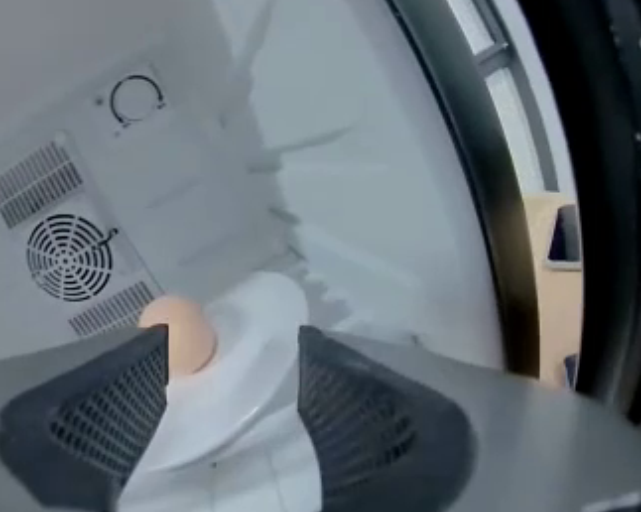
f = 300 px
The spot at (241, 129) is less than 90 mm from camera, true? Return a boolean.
False
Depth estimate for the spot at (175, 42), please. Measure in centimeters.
17.3 cm.
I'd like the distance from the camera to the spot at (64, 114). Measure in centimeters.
16.8 cm.
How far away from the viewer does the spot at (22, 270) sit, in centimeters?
18.9 cm.
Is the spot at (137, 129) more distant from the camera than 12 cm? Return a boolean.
True
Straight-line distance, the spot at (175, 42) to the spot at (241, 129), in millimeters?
108 mm.
